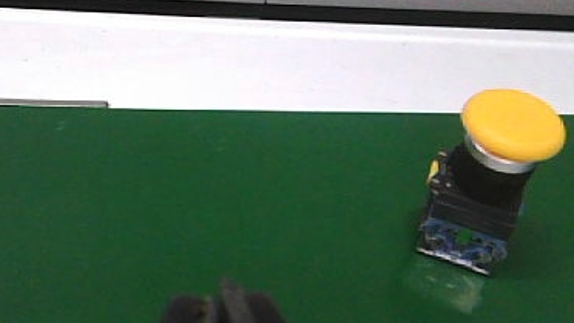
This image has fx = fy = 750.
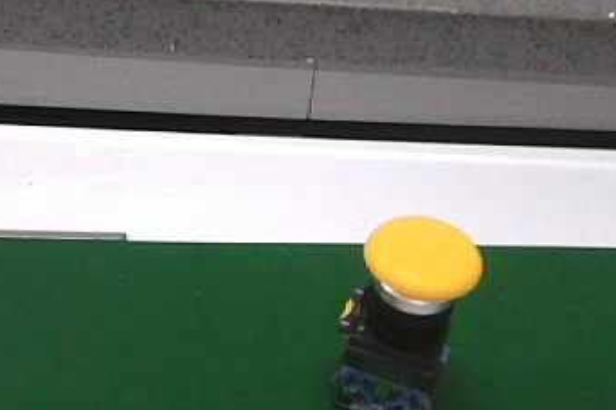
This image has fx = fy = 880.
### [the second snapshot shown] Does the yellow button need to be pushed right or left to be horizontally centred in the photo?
left

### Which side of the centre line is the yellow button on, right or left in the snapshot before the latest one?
right

